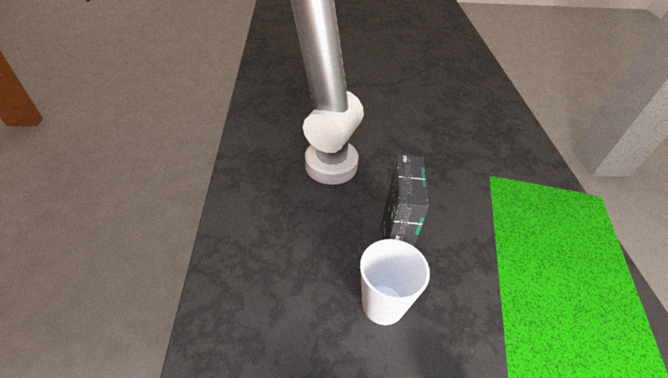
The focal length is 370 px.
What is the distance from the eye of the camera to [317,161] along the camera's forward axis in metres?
0.71

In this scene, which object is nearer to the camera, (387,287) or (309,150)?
(387,287)

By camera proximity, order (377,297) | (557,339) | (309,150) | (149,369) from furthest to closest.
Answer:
1. (149,369)
2. (309,150)
3. (557,339)
4. (377,297)

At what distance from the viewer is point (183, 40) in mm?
2338

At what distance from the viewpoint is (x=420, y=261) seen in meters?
0.50

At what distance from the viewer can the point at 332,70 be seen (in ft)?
1.90

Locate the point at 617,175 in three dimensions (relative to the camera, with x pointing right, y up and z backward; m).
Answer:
(1.268, 0.062, -1.673)

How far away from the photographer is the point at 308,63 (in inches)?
22.68

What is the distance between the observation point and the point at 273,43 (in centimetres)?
109.2

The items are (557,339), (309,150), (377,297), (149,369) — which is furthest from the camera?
(149,369)

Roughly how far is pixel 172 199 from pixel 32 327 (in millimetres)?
572

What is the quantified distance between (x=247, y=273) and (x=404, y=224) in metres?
0.26

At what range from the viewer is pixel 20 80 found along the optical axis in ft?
6.40

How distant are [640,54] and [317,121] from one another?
4.890 ft

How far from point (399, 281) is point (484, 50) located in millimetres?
879

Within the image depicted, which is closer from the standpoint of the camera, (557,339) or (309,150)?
(557,339)

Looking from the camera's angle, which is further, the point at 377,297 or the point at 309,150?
the point at 309,150

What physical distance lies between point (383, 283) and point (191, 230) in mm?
993

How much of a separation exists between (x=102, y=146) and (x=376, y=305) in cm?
161.0

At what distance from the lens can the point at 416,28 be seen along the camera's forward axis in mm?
1212

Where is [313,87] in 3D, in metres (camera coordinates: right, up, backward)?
(-0.034, 0.163, -0.603)

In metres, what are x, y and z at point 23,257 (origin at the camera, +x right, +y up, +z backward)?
(-1.038, -0.230, -1.252)

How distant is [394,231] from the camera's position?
0.51m
